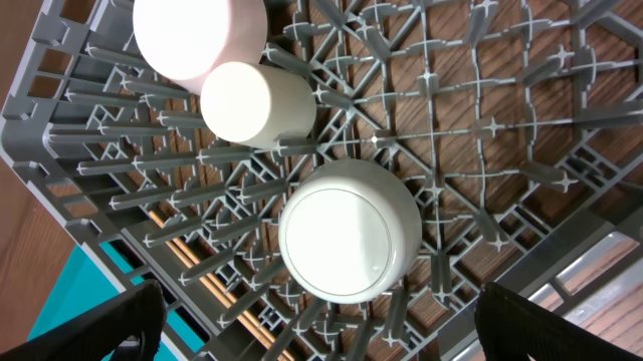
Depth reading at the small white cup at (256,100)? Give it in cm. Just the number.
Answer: 22.7
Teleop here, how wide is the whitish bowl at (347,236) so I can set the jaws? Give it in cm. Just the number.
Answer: 11.4
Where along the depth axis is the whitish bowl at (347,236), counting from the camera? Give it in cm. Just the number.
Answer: 23.6
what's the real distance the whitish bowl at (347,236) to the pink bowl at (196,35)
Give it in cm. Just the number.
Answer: 19.7
